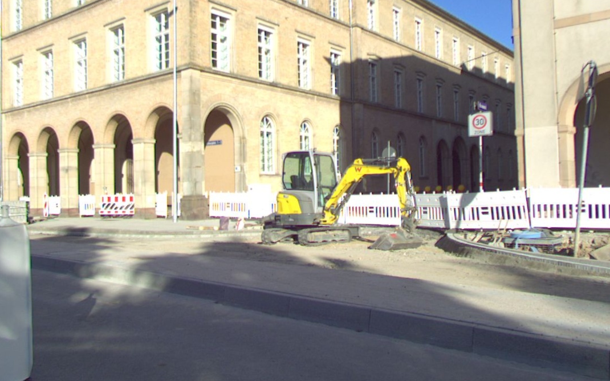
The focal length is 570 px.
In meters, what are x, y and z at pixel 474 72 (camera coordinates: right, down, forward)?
(13.63, -9.40, 47.42)

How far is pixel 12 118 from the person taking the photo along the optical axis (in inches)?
1199

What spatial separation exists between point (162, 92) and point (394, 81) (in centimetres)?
1796

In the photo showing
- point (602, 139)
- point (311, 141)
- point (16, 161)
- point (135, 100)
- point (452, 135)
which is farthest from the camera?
point (452, 135)

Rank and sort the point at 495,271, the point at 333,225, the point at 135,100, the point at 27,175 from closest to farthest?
the point at 495,271, the point at 333,225, the point at 135,100, the point at 27,175

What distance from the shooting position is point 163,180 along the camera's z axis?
27730 mm

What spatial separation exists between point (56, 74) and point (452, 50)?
1147 inches

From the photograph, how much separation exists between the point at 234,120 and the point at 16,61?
1489cm

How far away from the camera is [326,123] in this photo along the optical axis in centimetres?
2985

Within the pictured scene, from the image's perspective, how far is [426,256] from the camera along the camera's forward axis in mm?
11699

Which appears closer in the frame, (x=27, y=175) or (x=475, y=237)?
(x=475, y=237)

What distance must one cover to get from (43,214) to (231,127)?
1260 centimetres

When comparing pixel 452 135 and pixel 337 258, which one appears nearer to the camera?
pixel 337 258

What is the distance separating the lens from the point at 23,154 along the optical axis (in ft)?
117

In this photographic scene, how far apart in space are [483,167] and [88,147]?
31859 mm

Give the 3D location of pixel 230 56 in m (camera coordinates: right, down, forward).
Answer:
(-3.21, -5.60, 24.09)

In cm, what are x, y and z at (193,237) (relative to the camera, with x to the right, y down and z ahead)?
(-340, 138, 1707)

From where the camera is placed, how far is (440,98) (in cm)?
4214

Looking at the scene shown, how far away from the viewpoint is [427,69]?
40.0 m

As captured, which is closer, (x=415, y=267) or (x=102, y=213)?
(x=415, y=267)

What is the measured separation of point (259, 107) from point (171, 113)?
4.45m

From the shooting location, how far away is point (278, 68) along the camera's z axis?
26.6 metres

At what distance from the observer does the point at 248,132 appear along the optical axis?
2485 cm
